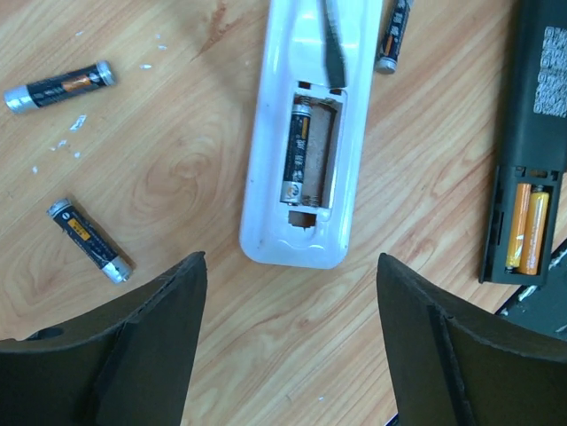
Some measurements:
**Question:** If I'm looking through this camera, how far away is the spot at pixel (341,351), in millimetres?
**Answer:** Maybe 192 millimetres.

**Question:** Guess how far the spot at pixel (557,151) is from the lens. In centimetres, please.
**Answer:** The spot at pixel (557,151) sits about 18.6 centimetres away.

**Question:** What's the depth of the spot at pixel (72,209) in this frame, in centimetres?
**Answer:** Roughly 16.2 centimetres.

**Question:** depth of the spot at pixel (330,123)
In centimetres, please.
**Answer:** I'd estimate 16.8 centimetres.

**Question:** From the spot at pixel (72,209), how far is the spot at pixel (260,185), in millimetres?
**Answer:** 80 millimetres or so.

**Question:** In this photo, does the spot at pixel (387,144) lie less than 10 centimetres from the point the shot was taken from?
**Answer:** No.

